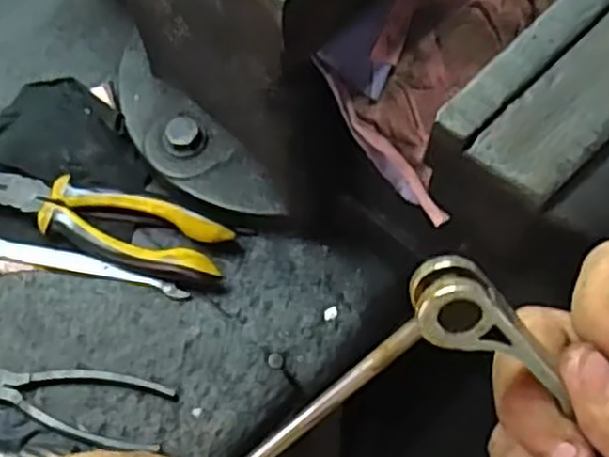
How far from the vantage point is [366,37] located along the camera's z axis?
1.321 feet

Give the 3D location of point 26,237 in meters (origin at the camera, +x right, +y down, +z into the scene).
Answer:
(-0.202, 0.007, 0.542)

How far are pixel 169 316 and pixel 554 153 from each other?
32.5 cm

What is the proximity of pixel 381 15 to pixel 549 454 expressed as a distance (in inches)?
10.67

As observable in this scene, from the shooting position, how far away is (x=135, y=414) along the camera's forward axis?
0.49 metres

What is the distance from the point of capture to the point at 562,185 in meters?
0.26

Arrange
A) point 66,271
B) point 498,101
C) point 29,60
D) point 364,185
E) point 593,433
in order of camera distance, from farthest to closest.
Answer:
point 29,60
point 66,271
point 364,185
point 498,101
point 593,433

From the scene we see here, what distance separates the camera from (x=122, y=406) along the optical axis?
498 mm

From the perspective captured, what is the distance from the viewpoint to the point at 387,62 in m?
0.40

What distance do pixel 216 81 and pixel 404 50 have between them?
13.0 cm

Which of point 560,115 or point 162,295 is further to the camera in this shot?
point 162,295

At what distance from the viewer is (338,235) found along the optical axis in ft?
1.76

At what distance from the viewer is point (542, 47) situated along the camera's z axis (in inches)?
11.01

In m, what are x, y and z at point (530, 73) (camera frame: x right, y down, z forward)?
(0.082, -0.056, 0.276)

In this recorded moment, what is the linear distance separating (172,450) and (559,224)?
0.32 metres

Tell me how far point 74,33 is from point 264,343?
32.0cm

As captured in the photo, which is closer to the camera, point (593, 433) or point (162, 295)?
point (593, 433)

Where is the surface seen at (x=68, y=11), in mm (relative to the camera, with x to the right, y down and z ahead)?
(-204, -187, 642)

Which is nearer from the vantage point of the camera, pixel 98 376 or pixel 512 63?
pixel 512 63

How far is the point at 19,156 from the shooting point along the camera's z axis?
22.06 inches

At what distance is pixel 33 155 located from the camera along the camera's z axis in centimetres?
56.0

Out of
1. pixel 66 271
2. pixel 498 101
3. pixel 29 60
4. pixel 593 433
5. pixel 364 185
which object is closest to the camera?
pixel 593 433

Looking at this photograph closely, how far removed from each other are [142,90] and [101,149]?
0.05 meters
